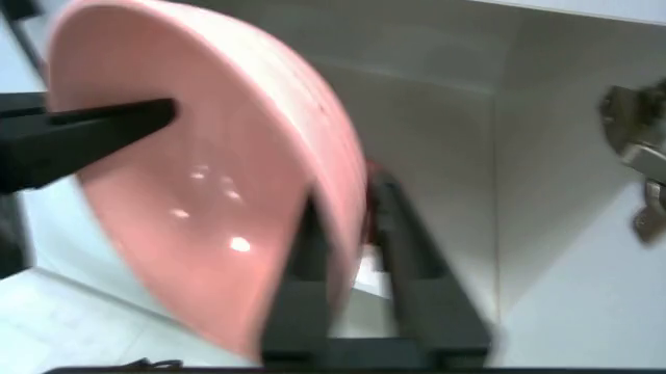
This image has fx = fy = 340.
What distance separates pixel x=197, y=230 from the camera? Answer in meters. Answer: 0.177 m
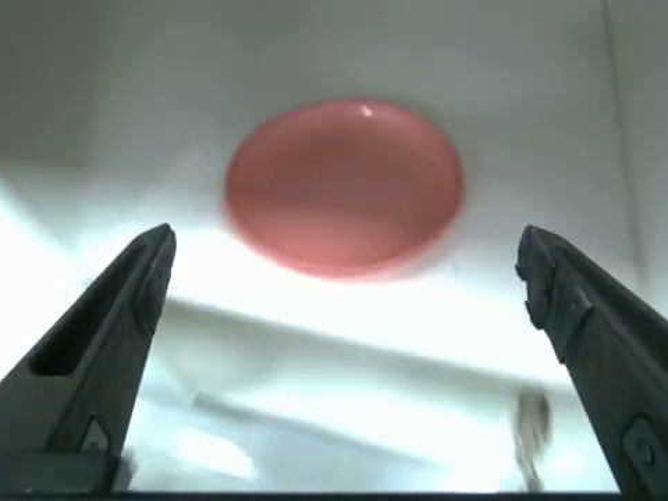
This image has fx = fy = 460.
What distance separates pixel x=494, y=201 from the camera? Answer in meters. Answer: 0.335 m
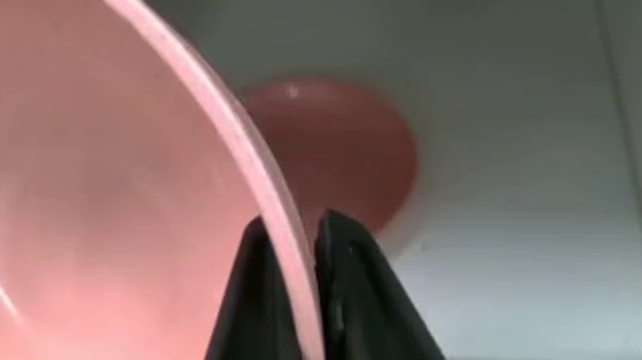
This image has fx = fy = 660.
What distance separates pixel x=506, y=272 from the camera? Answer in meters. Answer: 0.361 m
